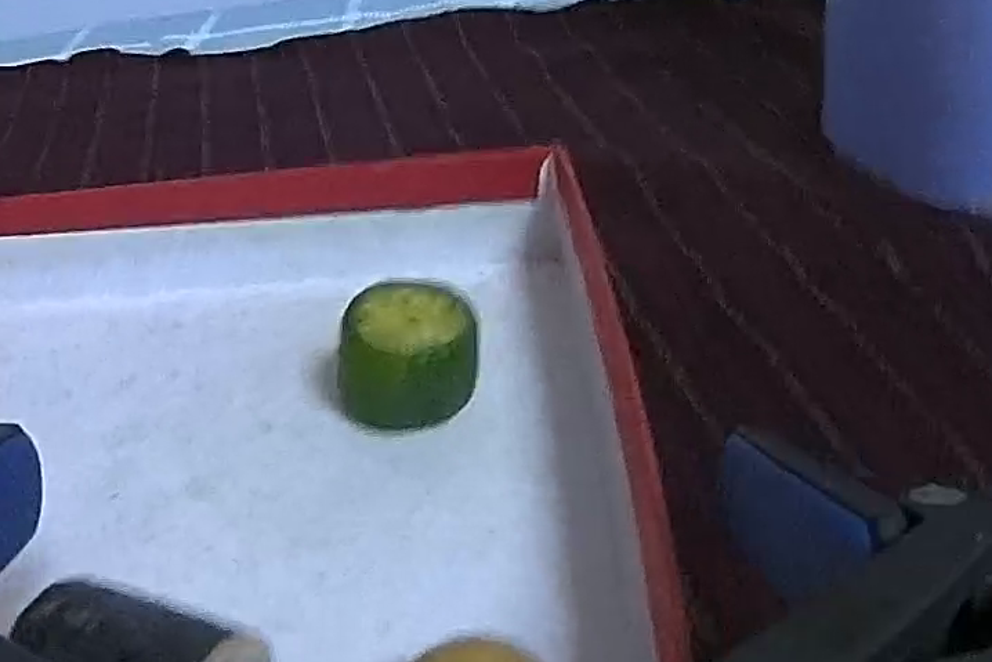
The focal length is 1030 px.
Imagine someone sliding the tray at 156,331 over to the cut green fruit at 402,337. Right or left, in the image?
Answer:
right
Considering only width, is the cut green fruit at 402,337 too wide to pass between fingers opened to 2.5 inches? Return a boolean.
Answer:
False
